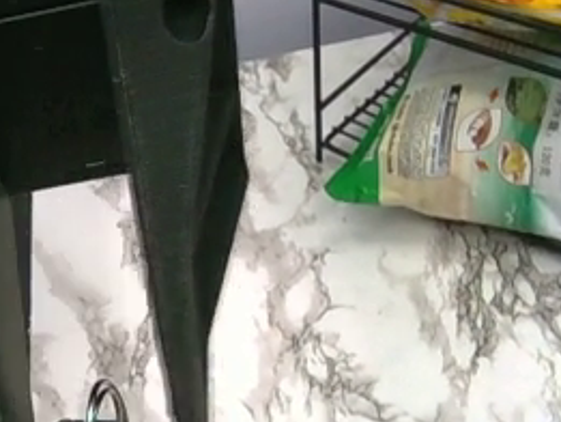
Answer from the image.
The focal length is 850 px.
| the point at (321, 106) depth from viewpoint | 26in |
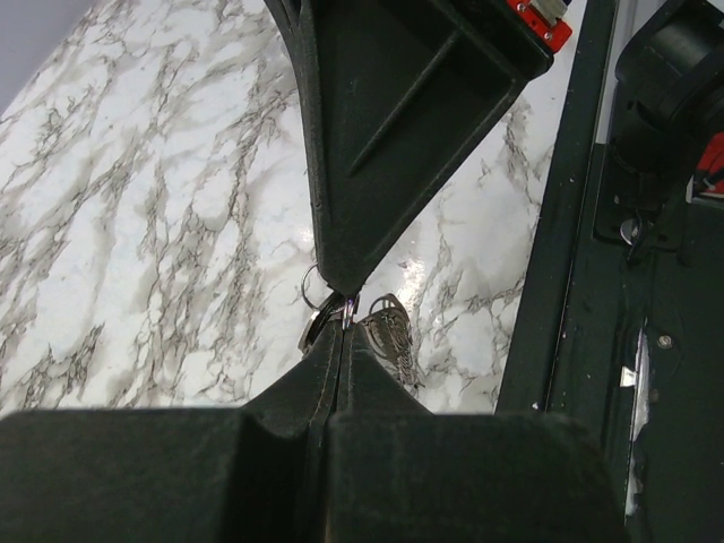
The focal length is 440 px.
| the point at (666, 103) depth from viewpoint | 12in |
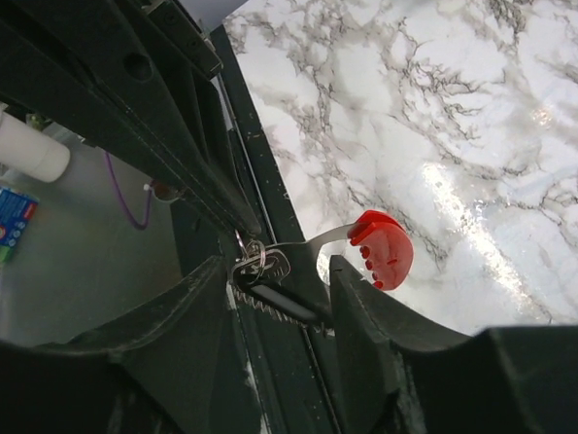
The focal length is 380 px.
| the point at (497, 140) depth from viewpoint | 14in |
